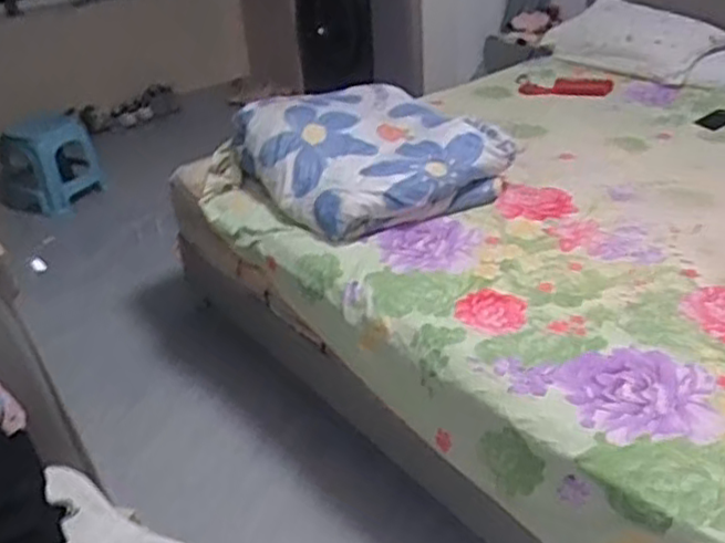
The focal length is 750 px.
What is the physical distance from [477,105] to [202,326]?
1.080 metres

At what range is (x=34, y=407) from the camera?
0.988m

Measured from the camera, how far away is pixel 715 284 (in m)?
1.433

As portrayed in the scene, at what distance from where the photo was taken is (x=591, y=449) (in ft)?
3.593

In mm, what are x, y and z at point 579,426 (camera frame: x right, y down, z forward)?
(327, 234, 1138)

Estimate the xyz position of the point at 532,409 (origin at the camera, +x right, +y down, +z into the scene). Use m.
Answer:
(0.268, 0.217, 1.185)

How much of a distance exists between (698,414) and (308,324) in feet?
2.634

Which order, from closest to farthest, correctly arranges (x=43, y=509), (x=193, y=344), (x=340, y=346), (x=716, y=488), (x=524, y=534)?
(x=43, y=509) < (x=716, y=488) < (x=524, y=534) < (x=340, y=346) < (x=193, y=344)

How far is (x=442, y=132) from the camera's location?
1.827 m

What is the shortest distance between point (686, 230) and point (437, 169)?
550mm

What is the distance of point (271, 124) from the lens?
183.1 centimetres

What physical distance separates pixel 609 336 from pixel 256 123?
1005 millimetres

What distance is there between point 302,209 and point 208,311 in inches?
20.72

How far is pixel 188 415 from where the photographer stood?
1.939m

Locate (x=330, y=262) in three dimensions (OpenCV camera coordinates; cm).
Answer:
(-6.7, -1.8, 156.5)

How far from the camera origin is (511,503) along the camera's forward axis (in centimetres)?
123.4

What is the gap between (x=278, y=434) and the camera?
1.778 m

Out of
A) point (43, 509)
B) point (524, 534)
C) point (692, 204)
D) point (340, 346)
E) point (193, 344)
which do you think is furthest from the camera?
point (193, 344)

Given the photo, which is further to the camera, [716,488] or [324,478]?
[324,478]

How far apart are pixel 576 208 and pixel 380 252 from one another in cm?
46.7

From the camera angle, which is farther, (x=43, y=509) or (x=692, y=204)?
(x=692, y=204)

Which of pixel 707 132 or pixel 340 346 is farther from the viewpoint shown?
pixel 707 132

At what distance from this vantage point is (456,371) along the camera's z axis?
4.205 feet
